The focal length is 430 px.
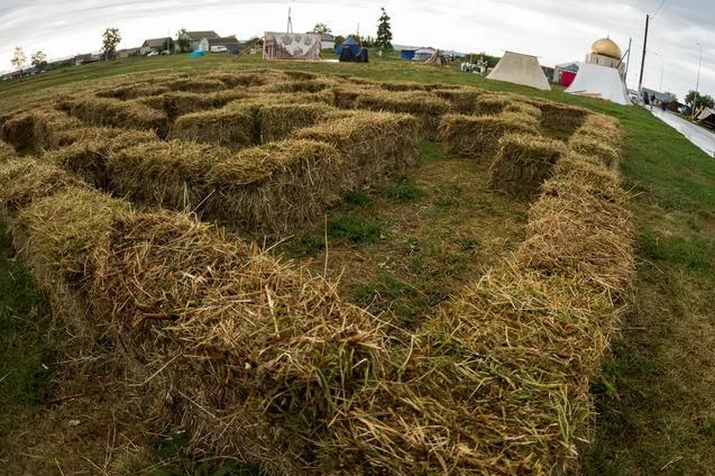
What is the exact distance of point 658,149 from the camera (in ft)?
51.0

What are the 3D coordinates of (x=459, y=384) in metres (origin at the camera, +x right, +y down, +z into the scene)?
(0.68, 0.97, 2.80)

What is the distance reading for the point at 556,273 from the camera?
4238mm

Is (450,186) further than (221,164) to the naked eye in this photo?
Yes

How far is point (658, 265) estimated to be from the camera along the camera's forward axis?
6.91 meters

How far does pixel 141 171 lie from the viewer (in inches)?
305

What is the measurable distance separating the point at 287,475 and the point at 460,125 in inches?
454

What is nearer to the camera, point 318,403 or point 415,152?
point 318,403

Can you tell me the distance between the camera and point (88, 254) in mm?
4519

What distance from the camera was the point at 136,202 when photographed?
8.09m

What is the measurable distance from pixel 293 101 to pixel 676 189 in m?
10.9

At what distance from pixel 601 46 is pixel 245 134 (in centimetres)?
6815

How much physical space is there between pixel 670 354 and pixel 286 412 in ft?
15.7

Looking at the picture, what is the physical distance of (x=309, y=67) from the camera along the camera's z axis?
3729cm

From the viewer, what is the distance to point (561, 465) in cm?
255

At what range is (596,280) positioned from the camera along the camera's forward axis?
4149mm

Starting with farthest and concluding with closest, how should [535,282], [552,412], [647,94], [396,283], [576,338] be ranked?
[647,94] → [396,283] → [535,282] → [576,338] → [552,412]

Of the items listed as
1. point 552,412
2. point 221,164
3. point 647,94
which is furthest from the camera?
point 647,94

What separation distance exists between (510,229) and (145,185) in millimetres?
6654

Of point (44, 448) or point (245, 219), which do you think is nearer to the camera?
point (44, 448)

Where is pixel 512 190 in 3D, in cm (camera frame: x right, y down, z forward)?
(362, -111, 988)

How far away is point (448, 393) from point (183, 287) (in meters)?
2.39

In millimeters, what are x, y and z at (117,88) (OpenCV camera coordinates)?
(-10643, -6651, 19827)
